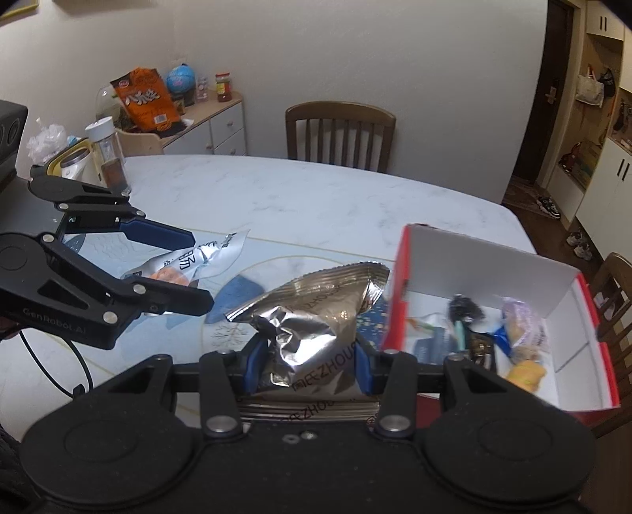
[INFO] the counter seen at column 277, row 198 distance to camera (centimetres): 56.6
[INFO] the spot at pixel column 101, row 197 distance to camera (centimetres): 16.9
[INFO] the spot at pixel column 491, row 154 distance to camera (centimetres): 106.3
[INFO] the spot at pixel column 141, row 108 distance to camera (centimetres): 69.6
[INFO] the spot at pixel column 200, row 30 distance to camera (centimetres): 92.9
[INFO] the spot at pixel column 488, row 179 distance to camera (centimetres): 115.2
[INFO] the spot at pixel column 327, row 122 distance from viewpoint (centimetres): 113.8
